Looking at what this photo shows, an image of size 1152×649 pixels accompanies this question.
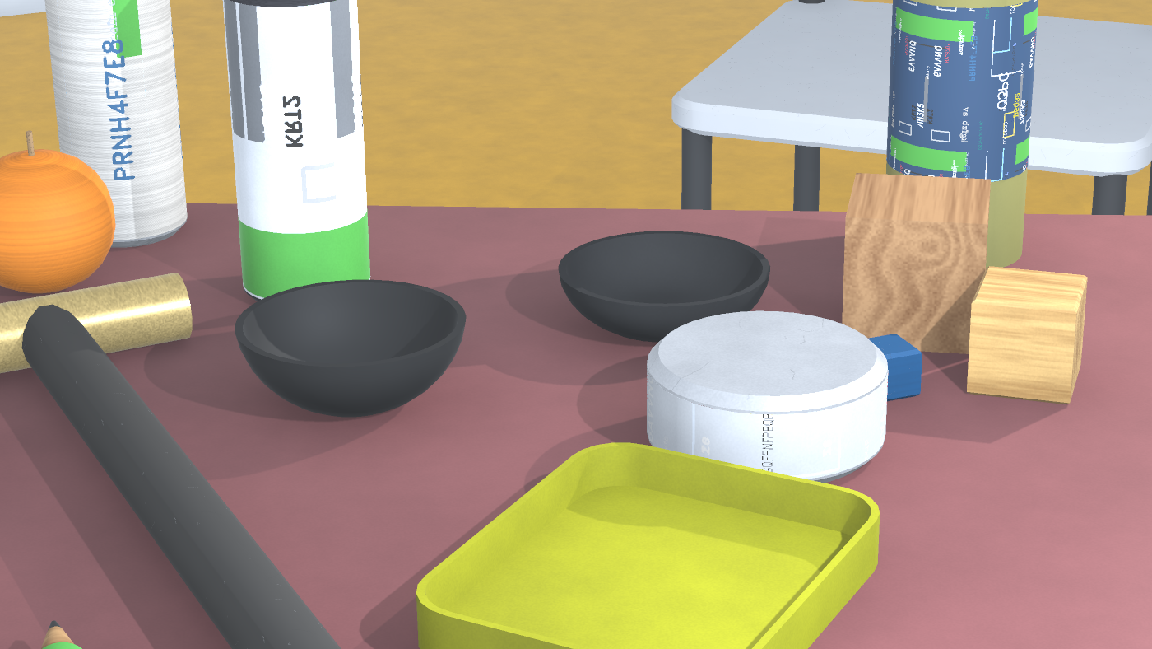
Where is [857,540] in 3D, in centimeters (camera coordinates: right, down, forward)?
(8.8, 6.7, 72.6)

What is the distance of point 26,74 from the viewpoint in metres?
3.913

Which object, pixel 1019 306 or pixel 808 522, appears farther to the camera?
pixel 1019 306

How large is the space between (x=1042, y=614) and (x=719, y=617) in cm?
10.0

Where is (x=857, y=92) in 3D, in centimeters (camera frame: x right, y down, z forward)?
(26.0, -21.4, 215.8)

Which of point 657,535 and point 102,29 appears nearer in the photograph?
point 657,535

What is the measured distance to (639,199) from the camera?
328.4 cm

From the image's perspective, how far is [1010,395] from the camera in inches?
34.13

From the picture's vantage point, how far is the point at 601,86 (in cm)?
380.4

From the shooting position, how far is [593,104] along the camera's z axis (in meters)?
3.715

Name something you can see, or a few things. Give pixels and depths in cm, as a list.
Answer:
- cube (915, 258): 89.7 cm
- can (769, 394): 78.9 cm

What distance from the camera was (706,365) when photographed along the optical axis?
0.812 metres

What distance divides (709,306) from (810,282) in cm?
9.8

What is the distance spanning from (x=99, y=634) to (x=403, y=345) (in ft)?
0.713

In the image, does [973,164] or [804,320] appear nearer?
[804,320]

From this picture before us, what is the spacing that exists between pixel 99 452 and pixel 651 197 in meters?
2.517

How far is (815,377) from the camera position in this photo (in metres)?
0.801

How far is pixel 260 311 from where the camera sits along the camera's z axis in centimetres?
88.2
